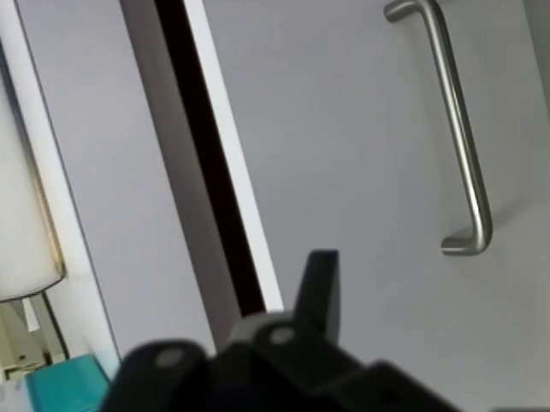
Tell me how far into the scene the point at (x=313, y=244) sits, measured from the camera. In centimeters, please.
23.5 cm.
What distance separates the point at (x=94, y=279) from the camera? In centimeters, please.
26.2 cm.
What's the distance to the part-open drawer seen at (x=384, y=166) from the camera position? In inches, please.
9.8 in.
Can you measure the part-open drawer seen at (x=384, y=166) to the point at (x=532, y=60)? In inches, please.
3.9 in.
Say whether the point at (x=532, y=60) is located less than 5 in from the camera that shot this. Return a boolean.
False
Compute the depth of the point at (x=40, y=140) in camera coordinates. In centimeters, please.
31.0 cm.
